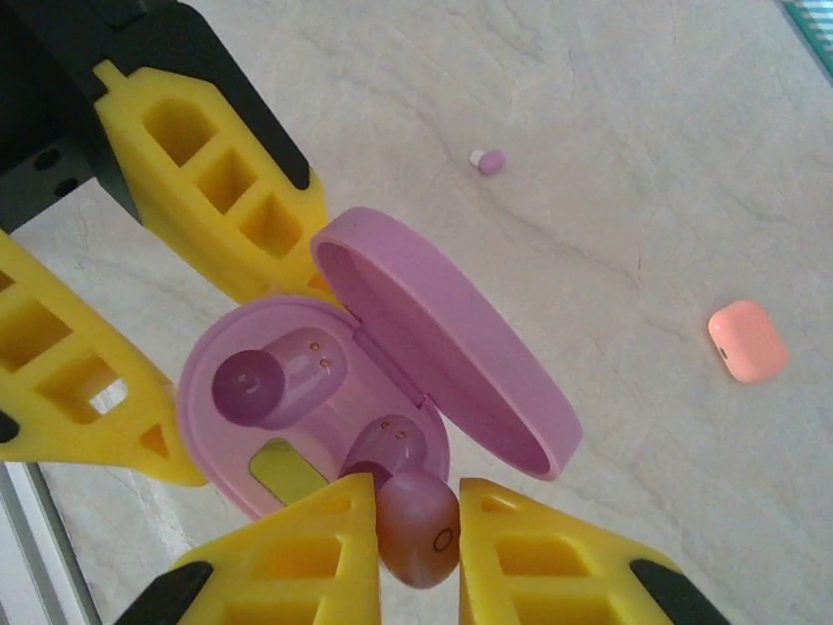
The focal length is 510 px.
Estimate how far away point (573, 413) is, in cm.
8.0
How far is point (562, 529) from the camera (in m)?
0.071
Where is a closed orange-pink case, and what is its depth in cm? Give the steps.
Position in the image: (749, 341)
Edges: (727, 304), (766, 378)
Size in pixels = √((766 − 727)² + (378 − 304)²) = 84 px
True size ≈ 6.0 cm
Distance from the camera = focal length × true size ÷ size in pixels = 510 × 6.0 ÷ 84 = 36.4 cm
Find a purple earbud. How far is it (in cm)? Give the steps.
Position in the image: (419, 527)
Edges: (415, 468), (421, 589)
Size in pixels = √((421 − 415)² + (589 − 468)²) = 121 px
True size ≈ 2.0 cm
Distance from the camera = focal length × true size ÷ size in pixels = 510 × 2.0 ÷ 121 = 8.4 cm
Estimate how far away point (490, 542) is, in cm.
6.7
